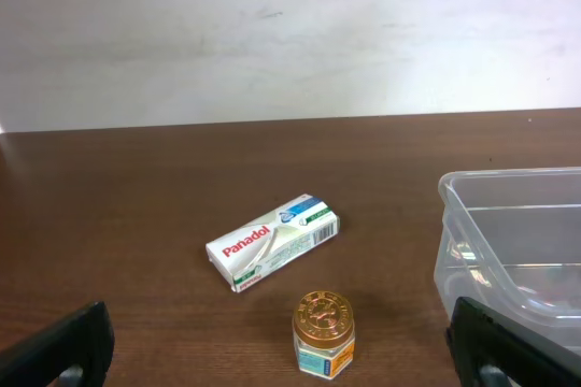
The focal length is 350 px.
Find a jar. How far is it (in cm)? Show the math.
Pixel: (322, 315)
Edges: (294, 335), (354, 335)
Apparent size = 354 - 294 = 60 px
True size ≈ 3.8 cm
Distance from the camera = focal length · true size / apparent size = 350 · 3.8 / 60 = 22.2 cm
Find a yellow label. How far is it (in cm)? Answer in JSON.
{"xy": [343, 358], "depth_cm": 23.3}
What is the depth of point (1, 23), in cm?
54.4
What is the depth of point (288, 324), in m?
0.280
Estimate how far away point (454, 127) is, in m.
0.563
